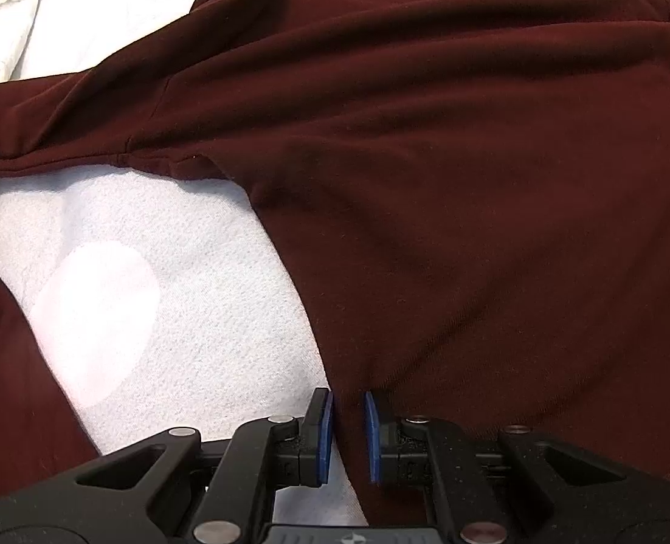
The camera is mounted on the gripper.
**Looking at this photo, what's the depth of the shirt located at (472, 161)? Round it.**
approximately 0.19 metres

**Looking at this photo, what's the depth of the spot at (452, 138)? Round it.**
approximately 0.20 metres

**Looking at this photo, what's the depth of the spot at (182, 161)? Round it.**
approximately 0.19 metres

